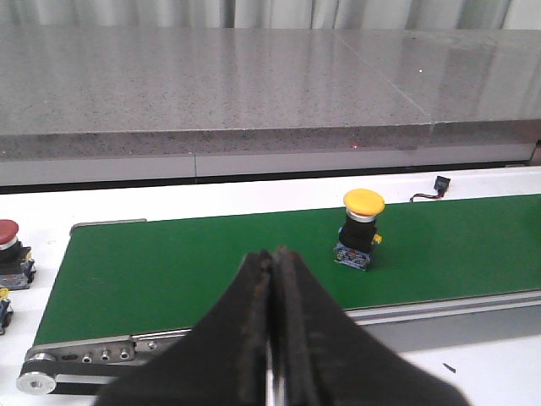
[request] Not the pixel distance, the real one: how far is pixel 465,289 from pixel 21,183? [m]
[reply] Approx. 0.602 metres
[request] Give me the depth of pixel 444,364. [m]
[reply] Approx. 0.406 metres
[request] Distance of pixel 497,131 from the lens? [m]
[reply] Approx. 0.682 metres
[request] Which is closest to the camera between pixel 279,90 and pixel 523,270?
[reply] Pixel 523,270
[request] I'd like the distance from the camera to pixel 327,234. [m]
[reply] Approx. 0.455 metres
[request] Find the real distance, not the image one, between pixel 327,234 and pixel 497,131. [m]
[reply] Approx. 0.407 metres
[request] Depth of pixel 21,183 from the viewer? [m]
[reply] Approx. 0.615 metres
